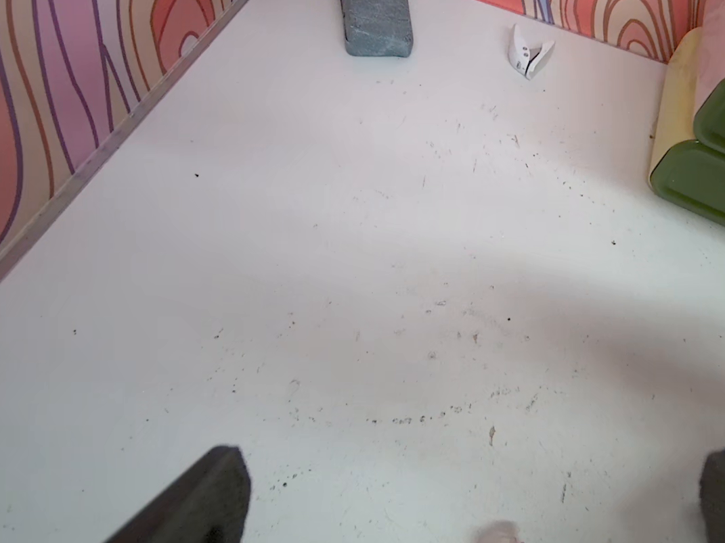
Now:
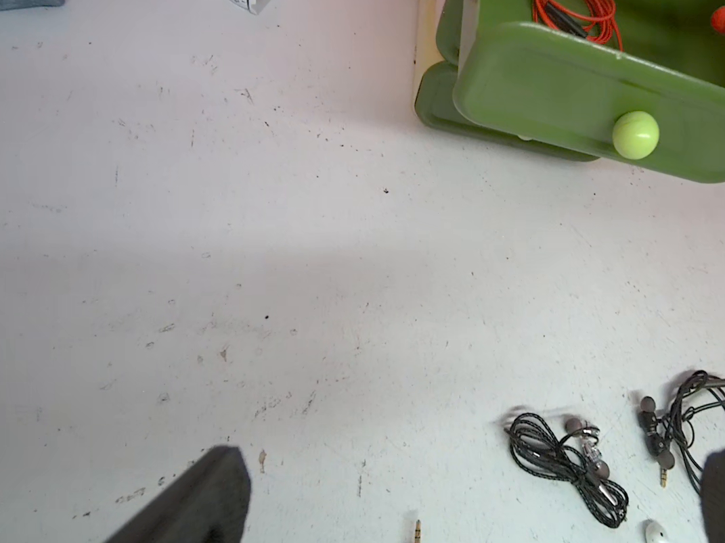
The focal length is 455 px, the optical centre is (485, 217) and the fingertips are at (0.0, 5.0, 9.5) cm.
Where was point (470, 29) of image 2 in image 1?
out of view
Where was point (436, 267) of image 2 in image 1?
[650, 323]
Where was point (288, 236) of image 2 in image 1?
[532, 259]
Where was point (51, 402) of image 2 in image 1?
[364, 330]
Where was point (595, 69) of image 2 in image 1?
out of view
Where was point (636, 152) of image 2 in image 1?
out of view
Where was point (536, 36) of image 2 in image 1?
out of view
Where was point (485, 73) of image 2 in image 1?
out of view
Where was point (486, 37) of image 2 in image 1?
out of view
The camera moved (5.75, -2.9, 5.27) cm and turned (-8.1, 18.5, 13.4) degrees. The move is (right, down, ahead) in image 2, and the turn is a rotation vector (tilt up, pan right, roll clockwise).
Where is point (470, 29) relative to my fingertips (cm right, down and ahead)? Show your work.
Same point in image 1: out of view, so can't triangulate
Estimated depth ~ 22.4 cm
Right of the camera ~ -0.7 cm
Down from the camera ~ -8.7 cm
From the fingertips = (right, down, depth) - fingertips = (-0.7, -8.7, 22.4) - (0.0, 5.0, 9.5) = (-0.7, -13.7, 12.9) cm
Between the fingers? no
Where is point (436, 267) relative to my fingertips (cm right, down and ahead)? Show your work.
Same point in image 1: (650, 323)
Lens distortion: small
Without the rotation = (650, 323) rotated by (8.1, -18.5, -13.4) degrees = (507, 231)
Shift in x = 507 - 436 = 71 px
Pixels from centre = 507 - 485 = 22 px
Depth = (focal length * move right - pixels from centre * move ahead) / shift = (455 * 5.75 - 22 * 5.27) / 71 = (2616.25 - 115.94) / 71 = 2500.31 / 71 = 35.2 cm
Right of the camera ~ -3.8 cm
Down from the camera ~ 3.6 cm
From the fingertips = (right, down, depth) - fingertips = (-3.8, 3.6, 35.2) - (0.0, 5.0, 9.5) = (-3.8, -1.4, 25.7) cm
Between the fingers? no
